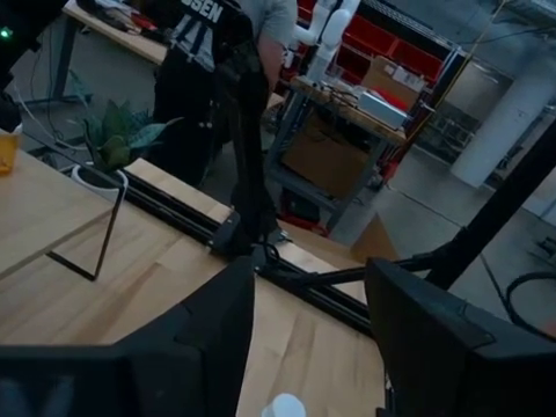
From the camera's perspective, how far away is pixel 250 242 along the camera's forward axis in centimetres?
77.9

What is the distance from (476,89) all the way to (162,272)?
6013mm

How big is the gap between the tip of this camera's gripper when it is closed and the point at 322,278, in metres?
0.681

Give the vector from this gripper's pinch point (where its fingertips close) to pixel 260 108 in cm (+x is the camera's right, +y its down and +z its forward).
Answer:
(-3.8, -17.0, 45.3)

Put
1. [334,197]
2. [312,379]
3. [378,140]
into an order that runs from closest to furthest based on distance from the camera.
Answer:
[312,379]
[378,140]
[334,197]

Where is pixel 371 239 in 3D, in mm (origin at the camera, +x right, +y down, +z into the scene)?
(613, 202, 2462)

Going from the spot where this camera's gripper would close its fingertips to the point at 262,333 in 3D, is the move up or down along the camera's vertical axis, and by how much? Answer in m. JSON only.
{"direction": "down", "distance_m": 0.199}

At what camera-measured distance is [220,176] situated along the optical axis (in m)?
3.018

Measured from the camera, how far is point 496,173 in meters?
5.579

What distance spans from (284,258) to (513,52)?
5937 millimetres

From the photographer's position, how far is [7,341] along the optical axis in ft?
1.491

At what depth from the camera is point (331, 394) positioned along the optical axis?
0.612m

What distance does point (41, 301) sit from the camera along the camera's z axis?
1.700ft

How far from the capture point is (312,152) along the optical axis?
271.8cm

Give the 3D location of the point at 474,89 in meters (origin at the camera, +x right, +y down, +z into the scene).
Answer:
(2.883, -1.744, 5.467)

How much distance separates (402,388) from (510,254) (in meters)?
5.624

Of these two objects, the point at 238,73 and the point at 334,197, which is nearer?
the point at 238,73

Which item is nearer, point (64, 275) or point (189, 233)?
point (64, 275)

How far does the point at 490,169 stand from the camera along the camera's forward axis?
5.579 meters

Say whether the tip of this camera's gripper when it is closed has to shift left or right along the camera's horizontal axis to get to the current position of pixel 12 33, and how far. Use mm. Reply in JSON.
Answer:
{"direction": "left", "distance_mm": 247}

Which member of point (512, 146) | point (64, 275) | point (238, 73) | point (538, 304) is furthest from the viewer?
point (512, 146)

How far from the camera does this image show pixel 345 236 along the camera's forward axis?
3162 millimetres

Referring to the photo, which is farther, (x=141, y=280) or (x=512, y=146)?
(x=512, y=146)

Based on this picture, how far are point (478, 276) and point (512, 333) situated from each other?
14.266ft

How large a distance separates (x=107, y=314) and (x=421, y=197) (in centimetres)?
485.4

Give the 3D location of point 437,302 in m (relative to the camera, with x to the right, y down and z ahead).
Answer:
(0.032, 0.019, 0.075)

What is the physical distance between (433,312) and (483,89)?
20.937 feet
